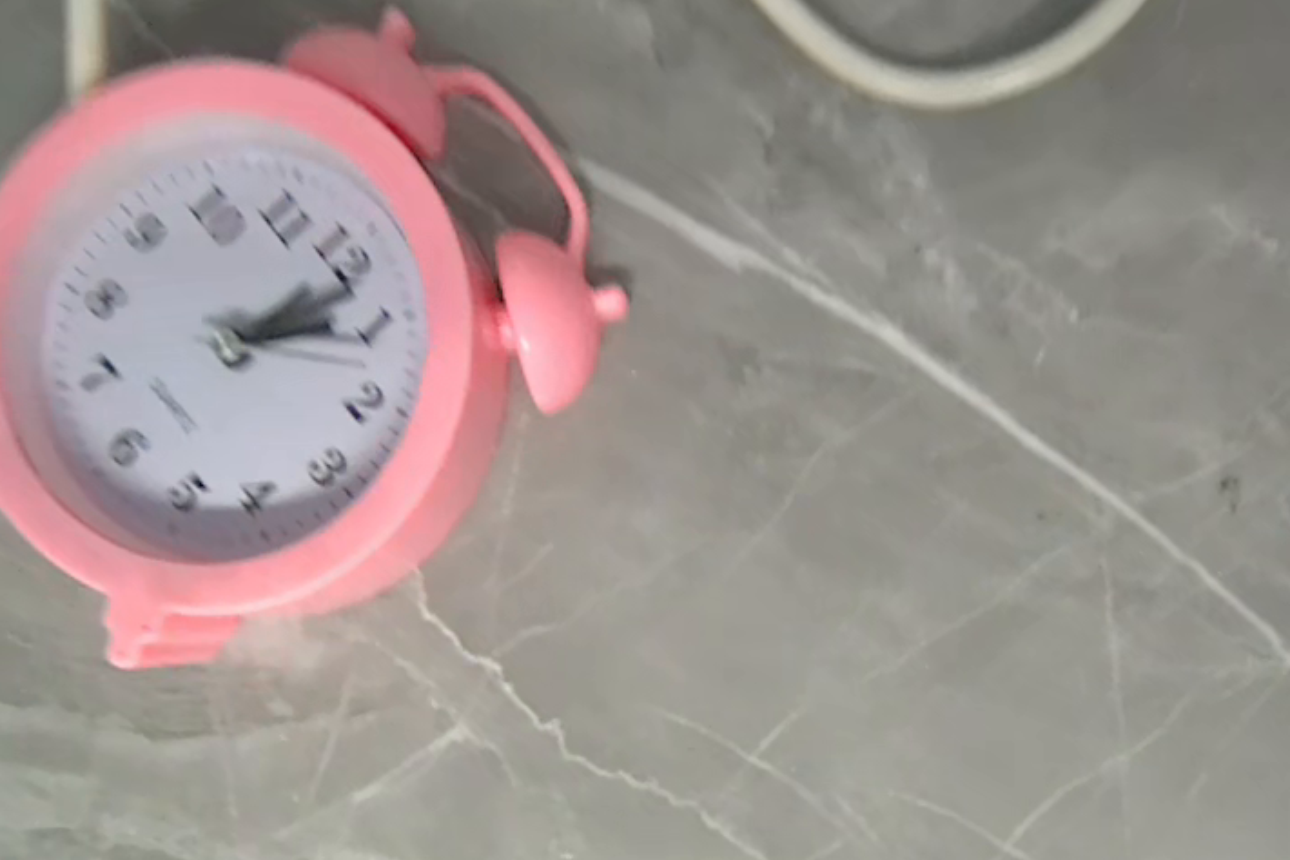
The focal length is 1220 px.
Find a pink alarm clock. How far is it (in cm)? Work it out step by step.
Pixel: (227, 351)
Endpoints: (1, 509), (538, 127)
Apparent span = sqrt((538 - 1)^2 + (509 - 127)^2) = 659 px
Physical span ≈ 13.3 cm
Distance = focal length * physical span / apparent span = 1220 * 13.3 / 659 = 24.6 cm
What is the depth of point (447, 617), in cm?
26.9
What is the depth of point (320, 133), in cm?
23.4
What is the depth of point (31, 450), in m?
0.231
